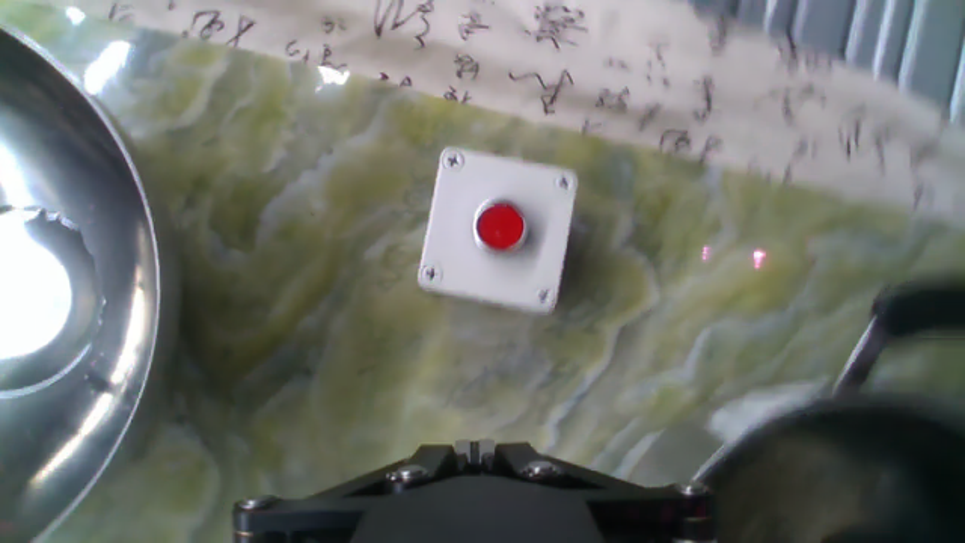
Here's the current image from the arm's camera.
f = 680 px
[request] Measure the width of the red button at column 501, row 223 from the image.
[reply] I'd say 2.5 cm.
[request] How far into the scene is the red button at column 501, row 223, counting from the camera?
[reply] That's 34.1 cm.
